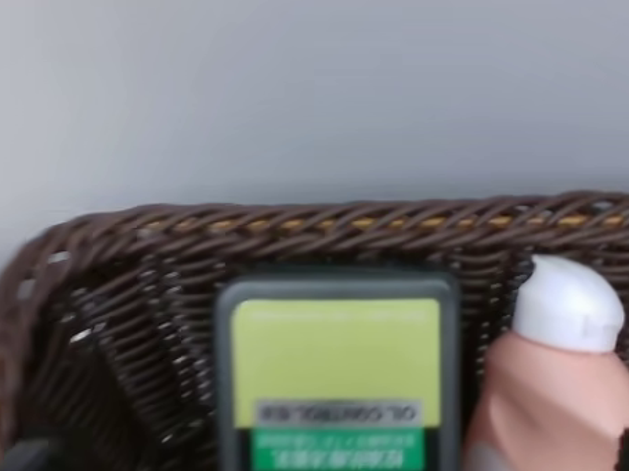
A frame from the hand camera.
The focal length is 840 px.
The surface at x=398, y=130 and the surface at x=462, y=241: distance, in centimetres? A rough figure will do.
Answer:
5 cm or so.
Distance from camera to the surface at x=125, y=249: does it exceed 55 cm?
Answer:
No.
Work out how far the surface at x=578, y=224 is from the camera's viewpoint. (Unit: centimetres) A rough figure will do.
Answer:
Approximately 24 cm.
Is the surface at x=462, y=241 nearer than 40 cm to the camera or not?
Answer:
Yes.
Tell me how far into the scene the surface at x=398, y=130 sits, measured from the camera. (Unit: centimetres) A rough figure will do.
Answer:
Approximately 27 cm.
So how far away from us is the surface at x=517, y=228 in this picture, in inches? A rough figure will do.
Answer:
About 9 in from the camera.
